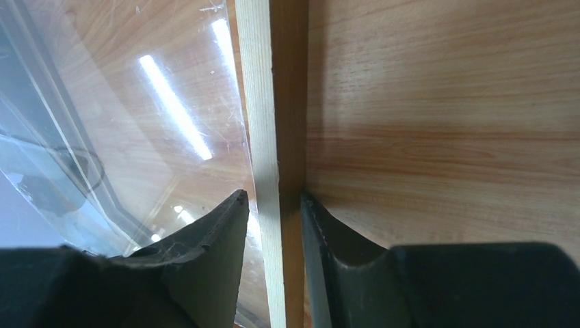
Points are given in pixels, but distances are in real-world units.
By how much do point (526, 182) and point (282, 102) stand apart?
0.082 meters

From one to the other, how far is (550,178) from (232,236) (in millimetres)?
100

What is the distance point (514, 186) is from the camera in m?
0.087

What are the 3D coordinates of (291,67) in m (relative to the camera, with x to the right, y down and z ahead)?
(0.001, -0.035, 0.107)

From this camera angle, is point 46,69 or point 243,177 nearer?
point 243,177

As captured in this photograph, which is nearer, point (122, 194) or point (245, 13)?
point (245, 13)

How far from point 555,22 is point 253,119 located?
92 mm

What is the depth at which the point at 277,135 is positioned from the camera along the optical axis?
0.380 feet

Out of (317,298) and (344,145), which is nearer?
(317,298)

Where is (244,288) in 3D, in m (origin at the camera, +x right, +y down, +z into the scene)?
(-0.039, 0.115, 0.267)

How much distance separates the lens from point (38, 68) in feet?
1.104

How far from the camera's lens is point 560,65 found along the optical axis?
69 mm

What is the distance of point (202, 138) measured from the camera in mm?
187

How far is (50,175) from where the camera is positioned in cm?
45.4

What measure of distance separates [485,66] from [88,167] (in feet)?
1.488

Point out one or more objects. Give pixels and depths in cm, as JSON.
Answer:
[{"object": "pane", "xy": [102, 136], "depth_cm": 31.3}]

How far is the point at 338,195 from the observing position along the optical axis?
0.135 meters

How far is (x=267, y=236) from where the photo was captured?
0.503 feet
